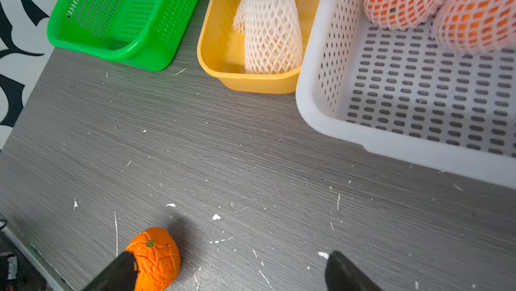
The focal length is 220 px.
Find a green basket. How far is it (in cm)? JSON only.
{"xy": [123, 21], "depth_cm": 48.5}
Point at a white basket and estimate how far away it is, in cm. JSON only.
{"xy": [390, 93], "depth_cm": 25.5}
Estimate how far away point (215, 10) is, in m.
0.315
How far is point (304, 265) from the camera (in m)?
0.244
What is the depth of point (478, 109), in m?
0.225
